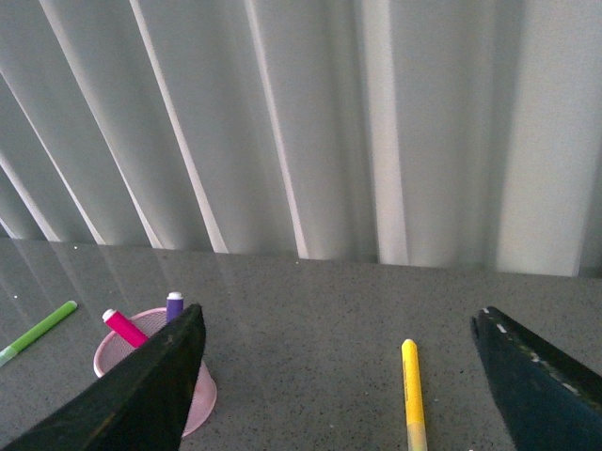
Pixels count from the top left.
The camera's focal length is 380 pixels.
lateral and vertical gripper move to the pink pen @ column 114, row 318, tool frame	0.186 meters left, then 0.181 meters down
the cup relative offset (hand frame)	0.188 meters left, then 0.209 meters down, then 0.175 meters forward
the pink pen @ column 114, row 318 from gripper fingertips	0.321 meters
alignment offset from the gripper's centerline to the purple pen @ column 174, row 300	0.130 meters left, then 0.169 meters down
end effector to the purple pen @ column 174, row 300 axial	0.202 meters
